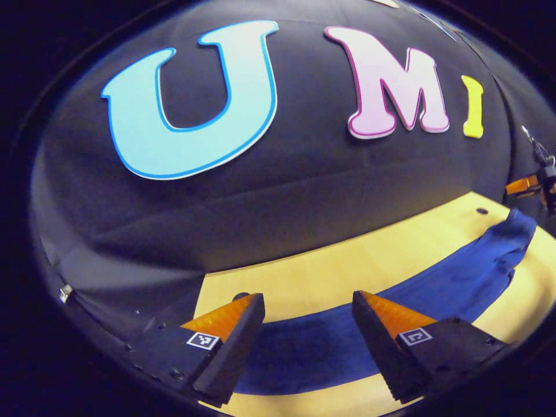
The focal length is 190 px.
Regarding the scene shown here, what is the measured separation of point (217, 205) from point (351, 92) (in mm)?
313

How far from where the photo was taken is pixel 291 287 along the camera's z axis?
39.5cm

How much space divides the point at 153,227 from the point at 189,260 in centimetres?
13.9

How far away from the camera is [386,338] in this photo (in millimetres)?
65

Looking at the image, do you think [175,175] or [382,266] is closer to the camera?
[175,175]

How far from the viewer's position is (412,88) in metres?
0.187

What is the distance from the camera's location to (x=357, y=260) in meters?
0.409

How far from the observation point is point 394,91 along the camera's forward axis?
7.84 inches

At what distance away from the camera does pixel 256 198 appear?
33.1 cm

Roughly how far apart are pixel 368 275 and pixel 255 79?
0.470 meters

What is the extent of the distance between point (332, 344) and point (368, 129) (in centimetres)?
42.8

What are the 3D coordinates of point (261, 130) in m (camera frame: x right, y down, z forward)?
(-0.026, -0.124, 0.241)

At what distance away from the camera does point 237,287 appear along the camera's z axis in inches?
17.32

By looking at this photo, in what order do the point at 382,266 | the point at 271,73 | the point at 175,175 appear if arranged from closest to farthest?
the point at 271,73 < the point at 175,175 < the point at 382,266

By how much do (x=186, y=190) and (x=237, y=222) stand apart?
0.406 ft

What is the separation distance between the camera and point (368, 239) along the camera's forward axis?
18.19 inches

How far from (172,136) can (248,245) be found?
0.970 ft

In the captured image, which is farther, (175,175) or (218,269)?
(218,269)

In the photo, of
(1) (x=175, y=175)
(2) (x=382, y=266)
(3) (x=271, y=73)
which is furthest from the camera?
(2) (x=382, y=266)

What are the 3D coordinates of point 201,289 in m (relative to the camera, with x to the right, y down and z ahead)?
(-0.234, 0.263, 0.465)

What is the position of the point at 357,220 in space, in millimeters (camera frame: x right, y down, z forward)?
(191, 32, 415)

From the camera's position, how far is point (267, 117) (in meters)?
0.230
